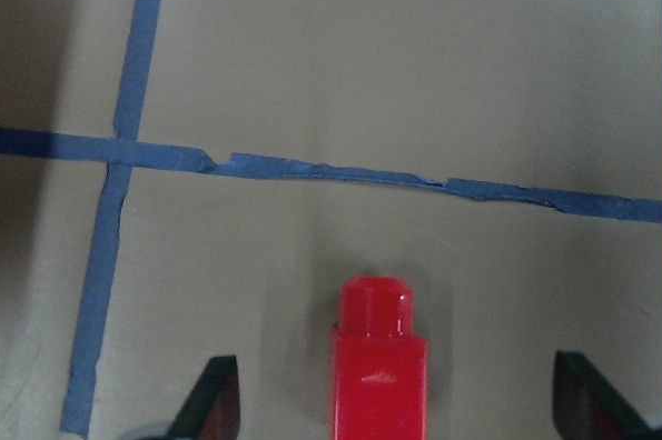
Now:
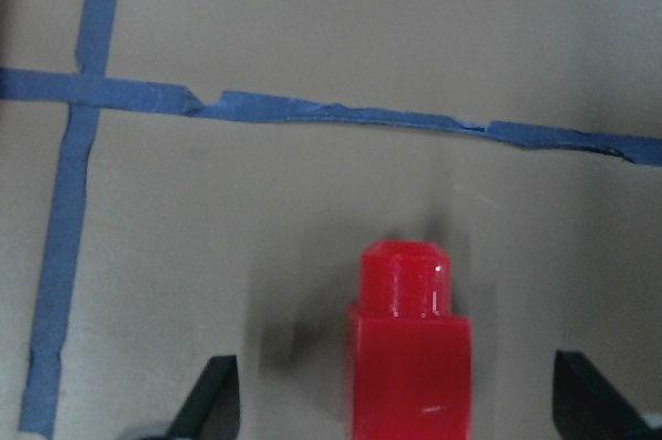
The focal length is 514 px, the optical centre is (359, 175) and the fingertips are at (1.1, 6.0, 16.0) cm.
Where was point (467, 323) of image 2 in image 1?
[426, 342]
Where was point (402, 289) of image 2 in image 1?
[373, 315]
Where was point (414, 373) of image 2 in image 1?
[382, 382]
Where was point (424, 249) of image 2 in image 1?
[392, 282]
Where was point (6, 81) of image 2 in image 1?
[56, 144]
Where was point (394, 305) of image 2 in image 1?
[367, 327]
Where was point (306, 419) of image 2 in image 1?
[296, 422]
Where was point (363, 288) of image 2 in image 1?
[342, 314]
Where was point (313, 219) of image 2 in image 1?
[303, 257]
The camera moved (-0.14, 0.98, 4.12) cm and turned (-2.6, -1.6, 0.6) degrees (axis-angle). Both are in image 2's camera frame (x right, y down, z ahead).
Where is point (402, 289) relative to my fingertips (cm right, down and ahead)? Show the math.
In image 1: (373, 315)
Lens distortion: small
Corrected for the turn = (373, 315) rotated by (2.6, 1.6, -0.6) degrees = (388, 290)
Disparity in x = 388 - 402 = -14 px
Pixels from centre = 388 - 359 = 29 px
Depth = (focal length * move right - pixels from centre * move ahead) / disparity = (514 * (-0.14) - 29 * 4.12) / (-14) = (-71.96 - 119.48) / (-14) = -191.44 / (-14) = 13.7 cm
Right of the camera = (x - centre x) * depth / focal length = (402 - 359) * 13.7 / 514 = 1.1 cm
Down from the camera = (y - centre y) * depth / focal length = (289 - 175) * 13.7 / 514 = 3.0 cm
Offset = (right, down, depth) - fingertips = (1.1, 3.0, 13.7) - (1.1, 6.0, 16.0) = (0.0, -3.0, -2.3) cm
Between the fingers? no
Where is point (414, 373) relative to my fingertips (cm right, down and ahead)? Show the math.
In image 1: (382, 382)
Lens distortion: small, but there's too little parallax to triangulate reliably
Depth by eye ≈ 13.5 cm
Right of the camera = (x - centre x) * depth / focal length = (414 - 359) * 13.5 / 514 = 1.4 cm
Down from the camera = (y - centre y) * depth / focal length = (373 - 175) * 13.5 / 514 = 5.2 cm
Offset = (right, down, depth) - fingertips = (1.4, 5.2, 13.5) - (1.1, 6.0, 16.0) = (0.3, -0.8, -2.5) cm
Between the fingers? maybe
